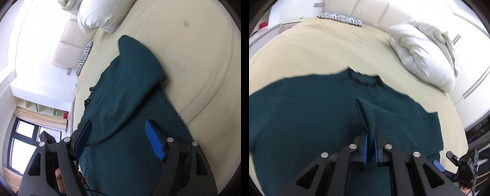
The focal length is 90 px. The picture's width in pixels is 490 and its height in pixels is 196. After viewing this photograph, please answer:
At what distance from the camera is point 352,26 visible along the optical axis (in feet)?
2.339

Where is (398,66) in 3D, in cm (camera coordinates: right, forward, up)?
(16.3, 46.6, 21.3)

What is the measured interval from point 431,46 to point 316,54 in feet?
1.860

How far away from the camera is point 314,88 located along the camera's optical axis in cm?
16.1

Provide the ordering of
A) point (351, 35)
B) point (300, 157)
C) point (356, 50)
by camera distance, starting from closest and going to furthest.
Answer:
point (300, 157)
point (356, 50)
point (351, 35)

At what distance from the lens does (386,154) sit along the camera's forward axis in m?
0.073

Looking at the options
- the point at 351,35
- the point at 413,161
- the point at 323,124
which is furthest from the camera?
the point at 351,35

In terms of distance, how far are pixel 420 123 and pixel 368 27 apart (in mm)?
1329

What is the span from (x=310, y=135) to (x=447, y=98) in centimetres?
103.7

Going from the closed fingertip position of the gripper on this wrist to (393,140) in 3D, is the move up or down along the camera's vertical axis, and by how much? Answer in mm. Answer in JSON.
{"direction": "down", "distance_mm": 41}

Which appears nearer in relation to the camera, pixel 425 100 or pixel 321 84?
pixel 321 84

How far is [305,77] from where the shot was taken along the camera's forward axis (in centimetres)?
16.2

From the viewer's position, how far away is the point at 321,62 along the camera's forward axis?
222 mm

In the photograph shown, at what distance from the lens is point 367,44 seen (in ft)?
1.548

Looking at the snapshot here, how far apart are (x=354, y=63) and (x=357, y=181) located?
0.315 m

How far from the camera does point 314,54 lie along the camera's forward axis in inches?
8.89

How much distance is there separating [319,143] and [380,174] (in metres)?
0.118

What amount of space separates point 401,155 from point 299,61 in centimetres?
30.9

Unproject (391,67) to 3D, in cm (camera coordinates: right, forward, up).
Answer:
(10.3, 40.4, 17.5)

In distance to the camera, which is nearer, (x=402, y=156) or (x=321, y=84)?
(x=402, y=156)

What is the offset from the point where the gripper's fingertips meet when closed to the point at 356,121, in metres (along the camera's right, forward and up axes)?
(-0.024, 0.040, 0.004)

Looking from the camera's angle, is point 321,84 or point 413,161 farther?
point 321,84

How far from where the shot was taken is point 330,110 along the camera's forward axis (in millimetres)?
153

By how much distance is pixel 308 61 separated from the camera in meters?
0.201

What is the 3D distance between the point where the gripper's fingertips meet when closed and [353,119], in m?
0.049

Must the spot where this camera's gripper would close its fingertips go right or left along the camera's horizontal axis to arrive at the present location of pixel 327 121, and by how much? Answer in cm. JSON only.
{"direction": "left", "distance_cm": 7.0}

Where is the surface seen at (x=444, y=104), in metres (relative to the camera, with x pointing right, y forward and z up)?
(0.541, 0.505, -0.005)
